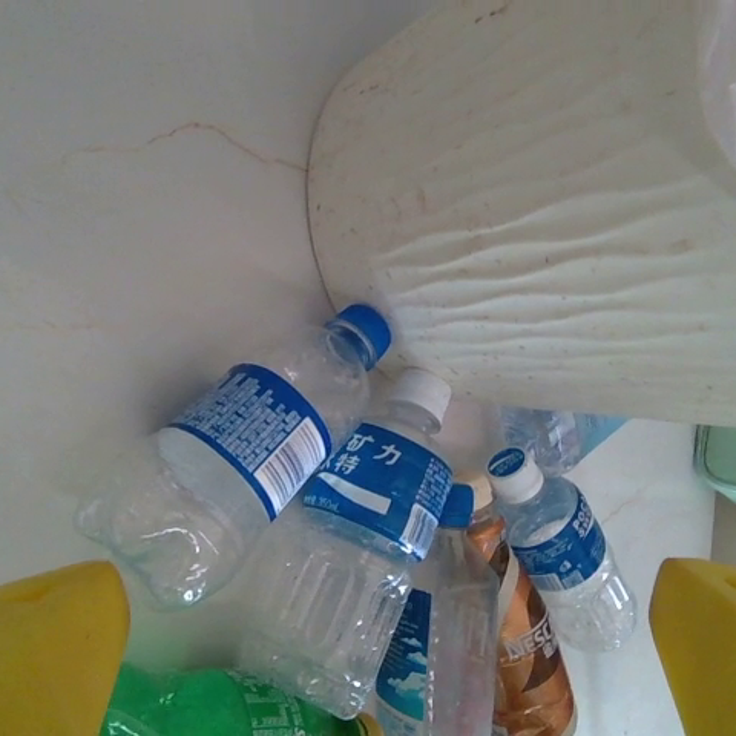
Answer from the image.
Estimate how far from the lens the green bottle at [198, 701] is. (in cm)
21.3 centimeters
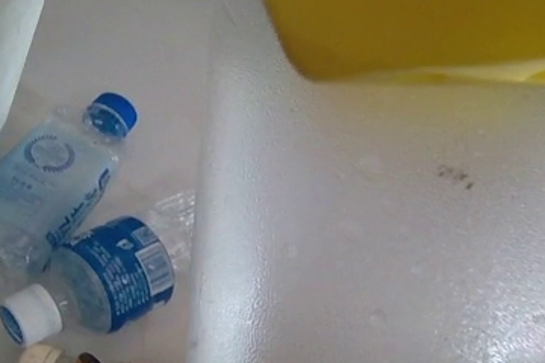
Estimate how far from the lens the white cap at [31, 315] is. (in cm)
32.5 centimeters
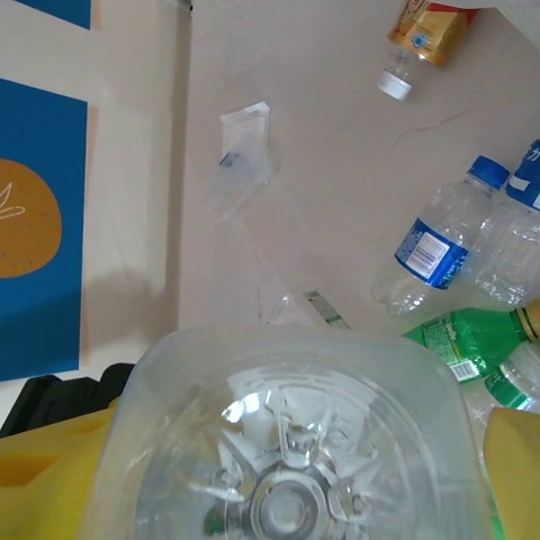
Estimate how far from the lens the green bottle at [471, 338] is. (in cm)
35.4 centimeters
